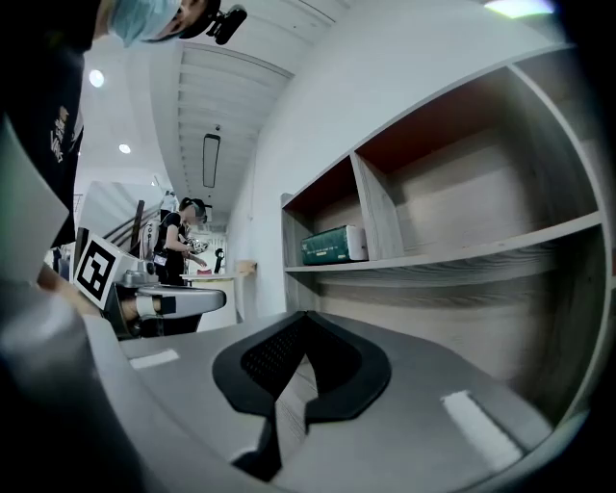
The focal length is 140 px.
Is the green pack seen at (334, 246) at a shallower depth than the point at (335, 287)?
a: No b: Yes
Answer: b
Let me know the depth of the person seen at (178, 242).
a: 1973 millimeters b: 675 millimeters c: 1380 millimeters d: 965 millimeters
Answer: d
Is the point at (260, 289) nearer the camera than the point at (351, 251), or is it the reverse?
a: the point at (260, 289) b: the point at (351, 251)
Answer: b
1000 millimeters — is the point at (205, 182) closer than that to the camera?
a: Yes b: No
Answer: b
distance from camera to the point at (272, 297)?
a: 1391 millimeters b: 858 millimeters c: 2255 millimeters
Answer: b
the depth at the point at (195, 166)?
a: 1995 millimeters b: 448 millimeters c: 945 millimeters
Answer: a
